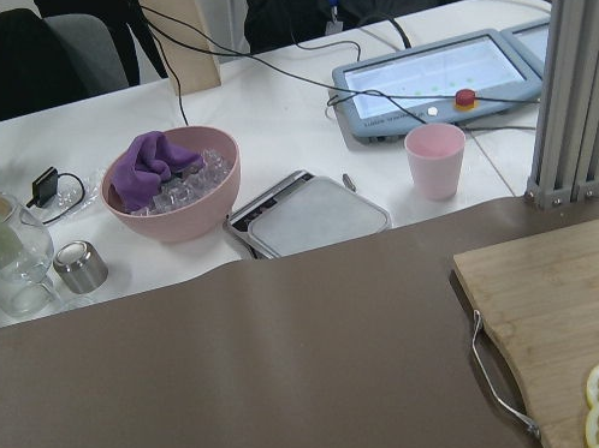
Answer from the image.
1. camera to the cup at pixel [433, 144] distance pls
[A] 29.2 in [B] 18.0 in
[A]
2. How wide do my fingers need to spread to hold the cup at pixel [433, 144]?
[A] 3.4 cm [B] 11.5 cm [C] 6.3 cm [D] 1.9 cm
[C]
